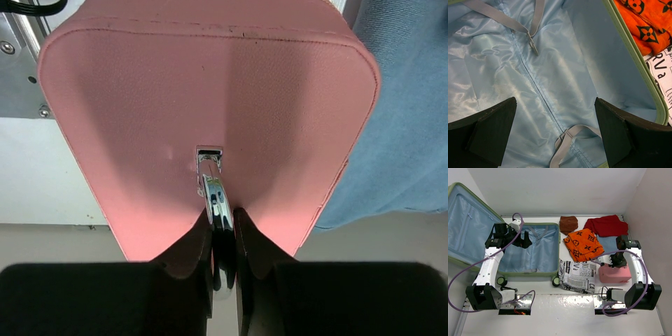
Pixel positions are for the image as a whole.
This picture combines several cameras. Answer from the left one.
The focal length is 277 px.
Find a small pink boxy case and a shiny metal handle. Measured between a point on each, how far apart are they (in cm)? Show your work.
Small pink boxy case: pixel (210, 91), depth ≈ 9.8 cm
Shiny metal handle: pixel (213, 192), depth ≈ 11.2 cm
Gap across the image ≈ 3.7 cm
Depth gap = 11.2 - 9.8 = 1.4 cm
Total distance = sqrt(gap across the image^2 + depth gap^2) = sqrt(3.7^2 + 1.4^2) = 4.0 cm
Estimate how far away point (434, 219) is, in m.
0.449
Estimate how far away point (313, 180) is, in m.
0.135
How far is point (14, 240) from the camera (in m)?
0.394
